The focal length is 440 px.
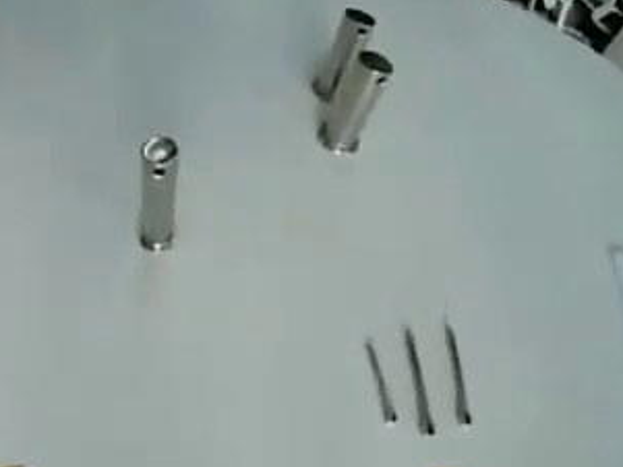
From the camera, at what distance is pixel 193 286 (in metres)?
0.191

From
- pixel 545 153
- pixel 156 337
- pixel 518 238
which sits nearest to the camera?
pixel 156 337

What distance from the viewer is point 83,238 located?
7.29 inches

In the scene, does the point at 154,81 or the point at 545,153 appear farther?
the point at 545,153

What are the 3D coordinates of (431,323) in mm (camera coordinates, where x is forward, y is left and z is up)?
(223, -64, -45)

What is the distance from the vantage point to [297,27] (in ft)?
1.077

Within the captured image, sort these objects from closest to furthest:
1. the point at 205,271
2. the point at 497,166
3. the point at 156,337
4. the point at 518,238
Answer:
1. the point at 156,337
2. the point at 205,271
3. the point at 518,238
4. the point at 497,166

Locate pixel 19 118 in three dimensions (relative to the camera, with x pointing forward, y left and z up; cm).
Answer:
(20.9, 16.3, 7.3)

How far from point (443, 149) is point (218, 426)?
235mm

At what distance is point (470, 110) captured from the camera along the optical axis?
345mm

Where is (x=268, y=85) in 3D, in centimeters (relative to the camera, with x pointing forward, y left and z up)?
(27.8, 2.5, 9.7)

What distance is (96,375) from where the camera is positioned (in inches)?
6.17

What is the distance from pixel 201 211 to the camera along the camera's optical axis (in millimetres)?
212

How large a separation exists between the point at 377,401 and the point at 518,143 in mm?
266

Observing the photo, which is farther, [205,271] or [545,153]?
[545,153]

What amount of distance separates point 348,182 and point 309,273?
6.6 cm

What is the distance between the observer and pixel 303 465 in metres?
0.166

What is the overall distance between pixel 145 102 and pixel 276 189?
9.5cm

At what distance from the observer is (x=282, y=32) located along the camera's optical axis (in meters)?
0.319

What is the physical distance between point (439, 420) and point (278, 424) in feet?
0.272

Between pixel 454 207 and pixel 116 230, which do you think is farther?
pixel 454 207

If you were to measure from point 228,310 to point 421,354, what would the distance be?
0.099 metres

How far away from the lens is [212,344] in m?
0.180
